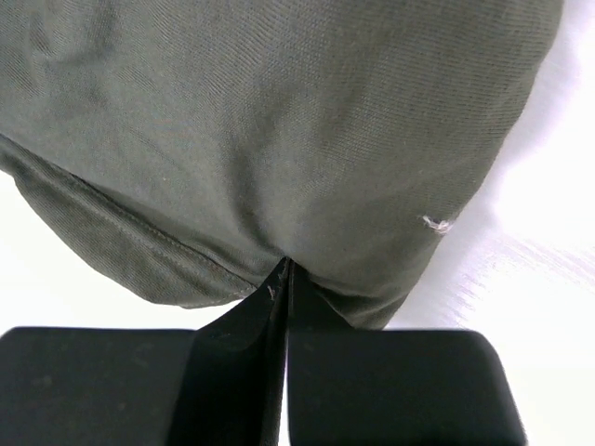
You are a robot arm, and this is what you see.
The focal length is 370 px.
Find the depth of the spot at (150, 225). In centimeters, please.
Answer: From the viewpoint of this photo, the spot at (150, 225) is 16.7cm away.
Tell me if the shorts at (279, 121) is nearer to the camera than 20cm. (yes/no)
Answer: Yes.
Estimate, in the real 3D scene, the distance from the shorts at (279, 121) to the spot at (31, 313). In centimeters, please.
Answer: Measured in 3D, the distance from the shorts at (279, 121) to the spot at (31, 313) is 25.2cm.
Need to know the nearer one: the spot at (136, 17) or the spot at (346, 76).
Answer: Depth-wise, of the spot at (136, 17) and the spot at (346, 76), the nearer is the spot at (346, 76).
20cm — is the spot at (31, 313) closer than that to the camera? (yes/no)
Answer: No.
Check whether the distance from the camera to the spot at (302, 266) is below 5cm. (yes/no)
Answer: No.
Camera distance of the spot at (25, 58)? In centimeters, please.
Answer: The z-distance from the camera to the spot at (25, 58) is 14.6cm.
